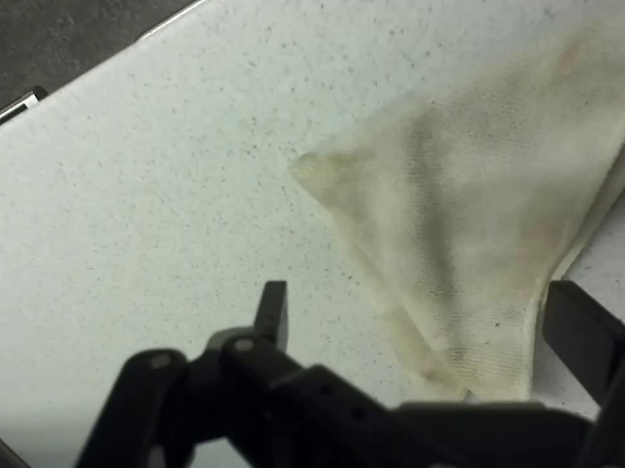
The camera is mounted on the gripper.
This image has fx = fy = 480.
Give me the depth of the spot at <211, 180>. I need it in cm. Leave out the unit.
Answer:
27.8
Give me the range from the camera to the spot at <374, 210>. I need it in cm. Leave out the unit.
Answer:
25.0
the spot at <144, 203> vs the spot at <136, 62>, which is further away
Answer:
spot at <144, 203>
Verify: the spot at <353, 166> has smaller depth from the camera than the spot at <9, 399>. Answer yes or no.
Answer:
Yes
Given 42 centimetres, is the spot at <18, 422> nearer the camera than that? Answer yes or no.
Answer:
No
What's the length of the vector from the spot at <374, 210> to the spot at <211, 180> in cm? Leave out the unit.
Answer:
9.7
